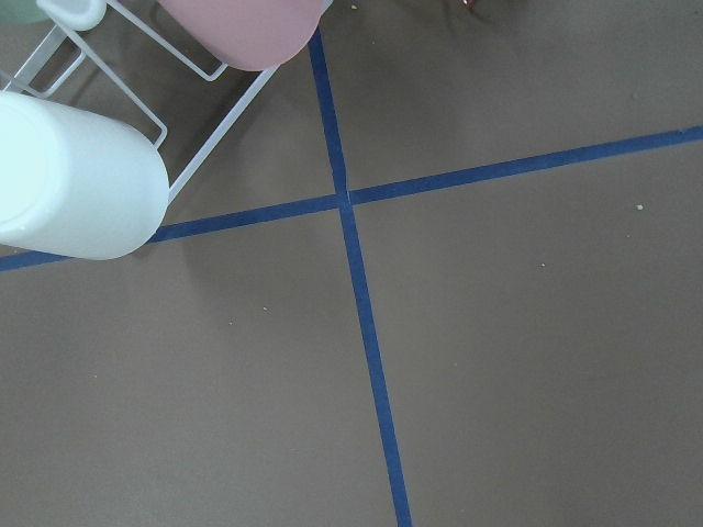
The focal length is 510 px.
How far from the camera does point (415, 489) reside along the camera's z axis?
35.0 cm

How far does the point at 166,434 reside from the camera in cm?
35.2

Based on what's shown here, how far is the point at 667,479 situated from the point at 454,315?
0.18 metres

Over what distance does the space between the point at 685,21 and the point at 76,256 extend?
40.4cm

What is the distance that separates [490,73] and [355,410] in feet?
0.81

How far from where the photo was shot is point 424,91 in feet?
1.13

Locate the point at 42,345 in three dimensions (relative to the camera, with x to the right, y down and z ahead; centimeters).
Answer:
(-21.4, 5.4, 35.2)

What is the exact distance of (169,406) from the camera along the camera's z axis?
35.2 cm

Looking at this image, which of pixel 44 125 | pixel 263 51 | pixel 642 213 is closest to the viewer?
pixel 44 125

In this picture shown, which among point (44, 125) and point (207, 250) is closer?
point (44, 125)

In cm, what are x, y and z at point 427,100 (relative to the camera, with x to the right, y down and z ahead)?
(5.1, -11.2, 34.6)

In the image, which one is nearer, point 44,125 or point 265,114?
point 44,125

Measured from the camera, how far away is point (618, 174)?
345 millimetres

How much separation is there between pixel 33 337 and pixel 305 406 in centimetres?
19.4

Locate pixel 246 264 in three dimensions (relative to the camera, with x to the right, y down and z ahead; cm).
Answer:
(-7.2, -0.2, 34.9)

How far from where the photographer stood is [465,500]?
35.0 cm

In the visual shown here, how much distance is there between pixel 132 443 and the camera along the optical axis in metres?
0.35

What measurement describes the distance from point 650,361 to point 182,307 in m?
0.32

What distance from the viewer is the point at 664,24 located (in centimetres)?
34.3

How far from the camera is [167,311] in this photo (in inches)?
13.79

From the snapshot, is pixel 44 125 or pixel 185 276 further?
pixel 185 276

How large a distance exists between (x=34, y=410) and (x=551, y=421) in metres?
0.36

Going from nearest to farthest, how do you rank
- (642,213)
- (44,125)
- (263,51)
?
(44,125)
(263,51)
(642,213)
